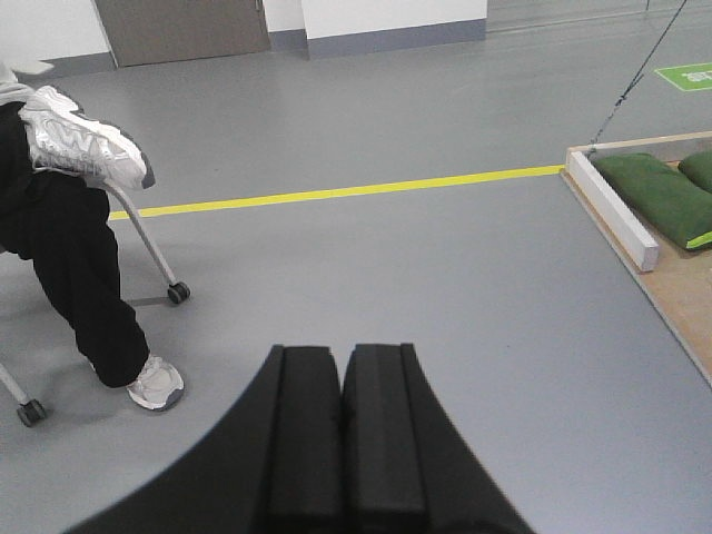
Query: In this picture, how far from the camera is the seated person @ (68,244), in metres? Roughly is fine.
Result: Approx. 1.0 metres
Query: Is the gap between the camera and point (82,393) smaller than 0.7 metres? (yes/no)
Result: No
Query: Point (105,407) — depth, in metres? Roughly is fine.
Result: Approx. 1.3 metres
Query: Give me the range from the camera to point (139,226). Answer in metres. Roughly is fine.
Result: Approx. 1.4 metres
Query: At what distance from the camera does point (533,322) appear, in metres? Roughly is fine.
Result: Approx. 1.3 metres
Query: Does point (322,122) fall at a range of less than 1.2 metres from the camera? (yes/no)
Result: No
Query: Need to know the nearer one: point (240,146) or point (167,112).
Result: Point (240,146)
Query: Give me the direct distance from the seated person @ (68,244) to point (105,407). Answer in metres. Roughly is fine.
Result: Approx. 0.4 metres
